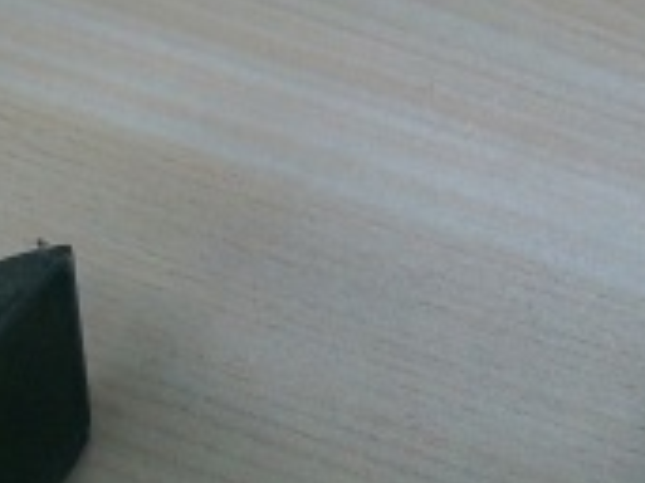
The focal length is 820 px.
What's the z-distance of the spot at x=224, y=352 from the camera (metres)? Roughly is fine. Maybe 0.11 metres.
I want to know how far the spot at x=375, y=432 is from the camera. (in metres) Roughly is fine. I'd estimate 0.10 metres.
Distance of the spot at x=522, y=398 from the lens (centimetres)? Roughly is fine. The depth is 10 centimetres.
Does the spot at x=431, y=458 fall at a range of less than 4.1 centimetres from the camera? No.
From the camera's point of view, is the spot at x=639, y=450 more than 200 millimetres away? No.
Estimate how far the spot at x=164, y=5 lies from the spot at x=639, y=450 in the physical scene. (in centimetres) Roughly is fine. roughly 10 centimetres
